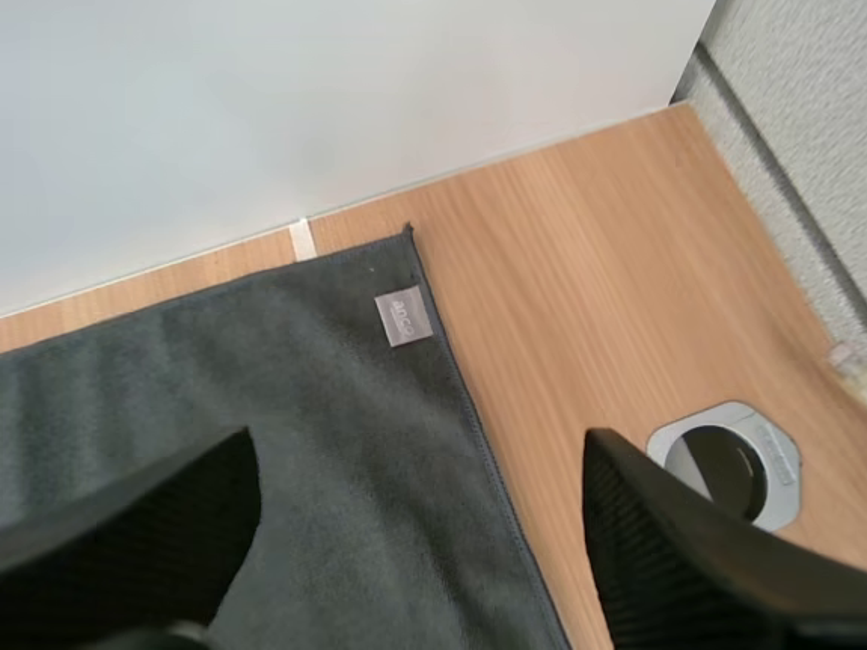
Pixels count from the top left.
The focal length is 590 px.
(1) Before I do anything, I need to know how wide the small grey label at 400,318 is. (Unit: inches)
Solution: 0.9 in.
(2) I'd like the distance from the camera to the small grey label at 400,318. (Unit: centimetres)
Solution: 33.2 cm.
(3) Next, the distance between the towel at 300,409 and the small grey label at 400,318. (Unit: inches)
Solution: 2.9 in.
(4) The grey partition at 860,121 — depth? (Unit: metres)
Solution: 0.279 m.
